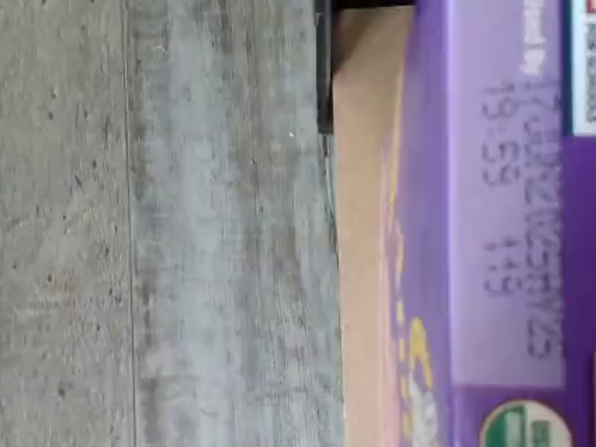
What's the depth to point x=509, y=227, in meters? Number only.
0.095
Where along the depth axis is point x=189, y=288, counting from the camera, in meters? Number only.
0.369
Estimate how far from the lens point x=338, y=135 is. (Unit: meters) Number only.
0.299
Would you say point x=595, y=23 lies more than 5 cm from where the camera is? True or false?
true
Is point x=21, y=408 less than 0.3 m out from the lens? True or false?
false
